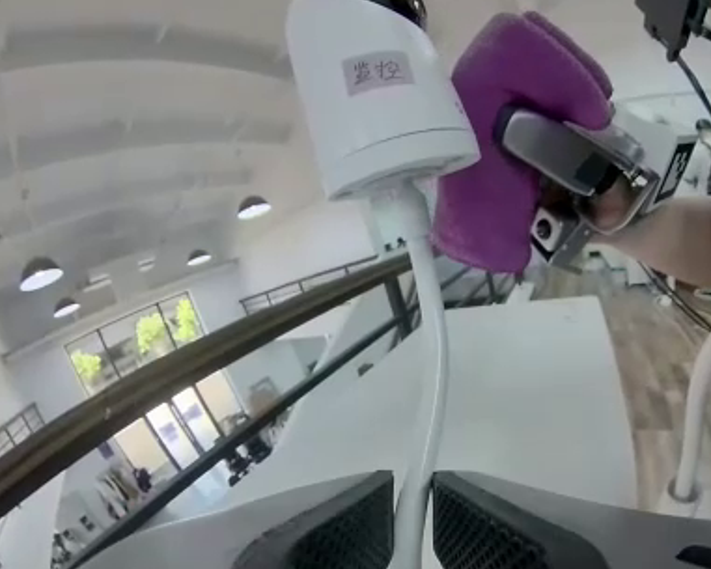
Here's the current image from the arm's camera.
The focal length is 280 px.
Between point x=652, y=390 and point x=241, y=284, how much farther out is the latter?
7.714 meters.
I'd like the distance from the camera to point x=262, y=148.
5.802 meters.
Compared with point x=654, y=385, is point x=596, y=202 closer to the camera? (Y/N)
Y.
